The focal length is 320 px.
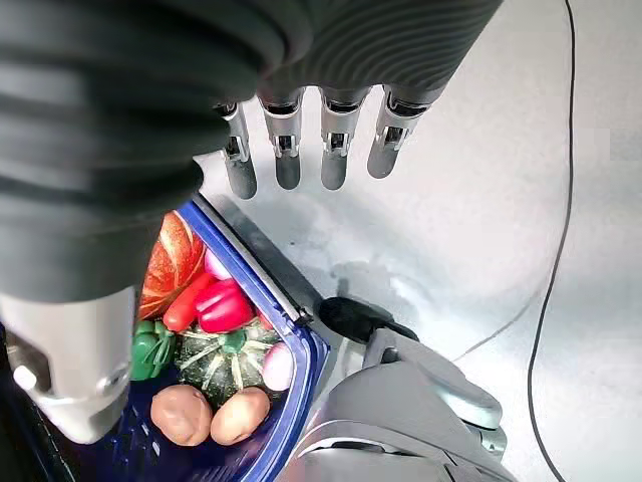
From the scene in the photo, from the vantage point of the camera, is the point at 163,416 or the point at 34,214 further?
the point at 163,416

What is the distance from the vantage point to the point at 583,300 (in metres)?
0.54

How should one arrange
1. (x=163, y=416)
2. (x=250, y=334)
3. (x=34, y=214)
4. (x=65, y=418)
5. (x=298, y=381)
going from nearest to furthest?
1. (x=34, y=214)
2. (x=65, y=418)
3. (x=298, y=381)
4. (x=163, y=416)
5. (x=250, y=334)

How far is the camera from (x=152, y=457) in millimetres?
426

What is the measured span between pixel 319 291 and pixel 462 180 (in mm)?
335

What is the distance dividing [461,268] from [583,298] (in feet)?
0.65

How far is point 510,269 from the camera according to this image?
56.4 centimetres

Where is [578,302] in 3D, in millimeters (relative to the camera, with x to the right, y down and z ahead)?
(463, 79, 540)

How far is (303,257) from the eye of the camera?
0.62 m

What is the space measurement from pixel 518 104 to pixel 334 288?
471 mm

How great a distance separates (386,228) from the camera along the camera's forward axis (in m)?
0.60

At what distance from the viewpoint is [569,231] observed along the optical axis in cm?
55.0

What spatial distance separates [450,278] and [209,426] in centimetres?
49.2

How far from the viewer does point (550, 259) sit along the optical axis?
21.80 inches

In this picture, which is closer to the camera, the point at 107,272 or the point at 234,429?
the point at 107,272

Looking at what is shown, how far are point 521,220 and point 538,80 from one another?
0.26 metres

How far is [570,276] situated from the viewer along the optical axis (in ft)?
1.79

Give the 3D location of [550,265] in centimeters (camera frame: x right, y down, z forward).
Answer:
(42.5, 1.6, 55.3)

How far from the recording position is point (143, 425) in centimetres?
47.6

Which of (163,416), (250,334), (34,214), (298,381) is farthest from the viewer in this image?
(250,334)

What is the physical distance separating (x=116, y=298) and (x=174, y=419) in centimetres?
49.5

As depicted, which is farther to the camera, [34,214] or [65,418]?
[65,418]

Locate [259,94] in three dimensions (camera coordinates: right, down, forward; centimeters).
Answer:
(-1.7, -5.9, 11.7)
